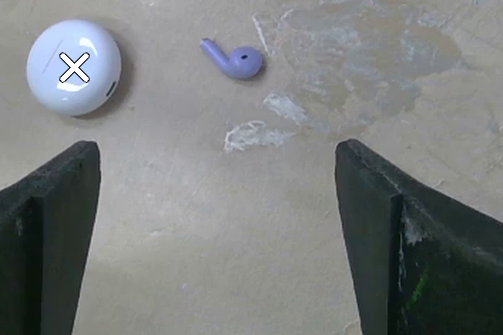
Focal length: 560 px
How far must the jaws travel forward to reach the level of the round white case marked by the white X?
10.1 centimetres
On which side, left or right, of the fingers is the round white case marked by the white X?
left
